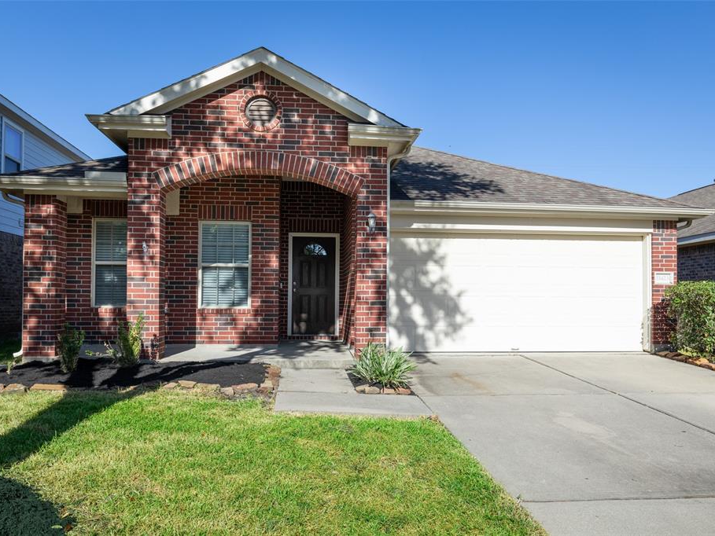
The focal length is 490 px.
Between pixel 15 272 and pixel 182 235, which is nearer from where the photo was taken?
pixel 182 235

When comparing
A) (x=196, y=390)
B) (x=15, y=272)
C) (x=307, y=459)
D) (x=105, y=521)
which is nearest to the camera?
(x=105, y=521)

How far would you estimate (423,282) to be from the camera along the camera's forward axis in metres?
9.56

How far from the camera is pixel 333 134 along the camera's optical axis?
27.1 feet

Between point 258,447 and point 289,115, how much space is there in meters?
5.69

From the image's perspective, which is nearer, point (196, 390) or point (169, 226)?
point (196, 390)

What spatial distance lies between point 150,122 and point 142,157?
23.3 inches

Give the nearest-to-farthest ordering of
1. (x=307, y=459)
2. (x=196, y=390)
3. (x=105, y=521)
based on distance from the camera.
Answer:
(x=105, y=521)
(x=307, y=459)
(x=196, y=390)

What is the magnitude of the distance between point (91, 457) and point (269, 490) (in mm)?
1649

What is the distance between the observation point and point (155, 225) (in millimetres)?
7867

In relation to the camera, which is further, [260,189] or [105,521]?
[260,189]

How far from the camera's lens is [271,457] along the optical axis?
405cm

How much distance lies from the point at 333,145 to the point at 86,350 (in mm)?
5551

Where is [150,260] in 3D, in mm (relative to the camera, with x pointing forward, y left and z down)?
(7824, 3317, -121)

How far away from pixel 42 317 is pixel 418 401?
6.54 meters

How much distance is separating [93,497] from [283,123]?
6274 mm

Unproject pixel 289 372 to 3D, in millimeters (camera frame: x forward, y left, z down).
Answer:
(7615, 1068, 1636)

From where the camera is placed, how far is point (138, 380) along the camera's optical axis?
6547 millimetres

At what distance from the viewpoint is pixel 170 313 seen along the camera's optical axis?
933cm

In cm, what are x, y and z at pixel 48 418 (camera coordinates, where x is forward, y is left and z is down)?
(496, 315, 153)

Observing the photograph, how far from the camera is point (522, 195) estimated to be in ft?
33.0

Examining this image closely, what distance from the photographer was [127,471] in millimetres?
3755

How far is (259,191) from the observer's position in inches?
377
